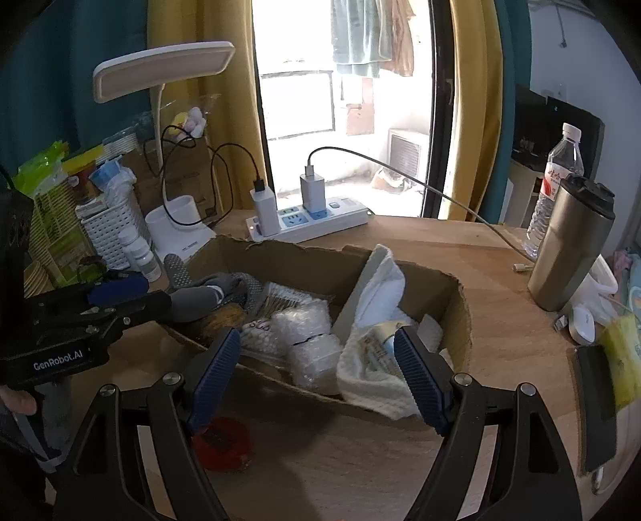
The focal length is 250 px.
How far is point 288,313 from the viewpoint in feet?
0.61

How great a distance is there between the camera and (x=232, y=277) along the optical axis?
0.754 ft

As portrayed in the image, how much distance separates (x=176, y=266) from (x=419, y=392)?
230 millimetres

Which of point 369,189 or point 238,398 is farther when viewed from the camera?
point 369,189

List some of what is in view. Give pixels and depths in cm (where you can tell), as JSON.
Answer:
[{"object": "white desk lamp", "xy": [160, 72]}, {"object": "white power strip", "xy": [316, 223], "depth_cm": 36.0}, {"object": "wooden table", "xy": [500, 320], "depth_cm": 22.1}, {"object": "clear water bottle", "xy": [557, 180]}, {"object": "steel tumbler", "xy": [568, 249]}]

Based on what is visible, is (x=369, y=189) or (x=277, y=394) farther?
(x=369, y=189)

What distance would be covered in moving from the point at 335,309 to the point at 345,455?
145mm

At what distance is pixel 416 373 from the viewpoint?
0.08 metres

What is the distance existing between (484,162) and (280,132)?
161.4cm

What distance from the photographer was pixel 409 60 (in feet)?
3.42

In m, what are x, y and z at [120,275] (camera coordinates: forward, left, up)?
(0.305, 0.315, -0.021)

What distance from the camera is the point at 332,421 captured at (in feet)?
0.57

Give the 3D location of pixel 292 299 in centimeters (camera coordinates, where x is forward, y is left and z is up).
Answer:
(23.1, 2.3, -3.5)

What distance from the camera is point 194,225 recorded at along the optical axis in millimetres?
374

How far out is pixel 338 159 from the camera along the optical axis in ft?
6.60

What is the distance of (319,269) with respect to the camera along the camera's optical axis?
0.24 m

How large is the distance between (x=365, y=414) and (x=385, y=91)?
5.617ft

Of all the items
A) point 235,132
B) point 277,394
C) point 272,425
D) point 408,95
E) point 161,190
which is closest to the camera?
point 272,425
